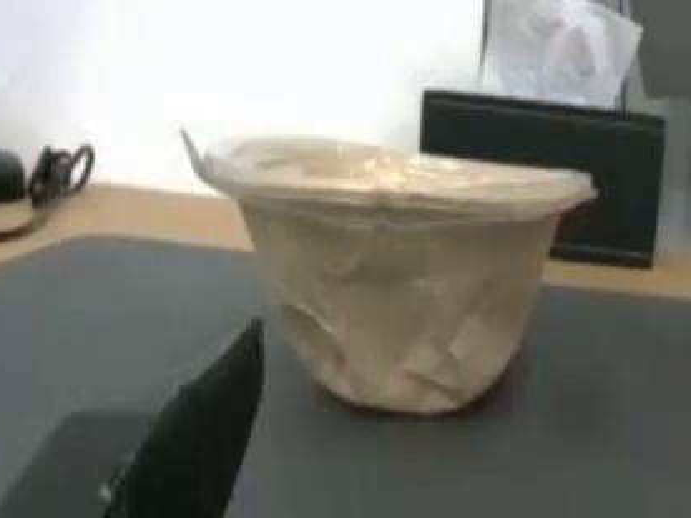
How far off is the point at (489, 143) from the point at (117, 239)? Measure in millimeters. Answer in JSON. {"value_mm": 282}
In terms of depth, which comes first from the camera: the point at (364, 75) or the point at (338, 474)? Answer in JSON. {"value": "point at (338, 474)"}
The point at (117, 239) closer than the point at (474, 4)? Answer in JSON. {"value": true}
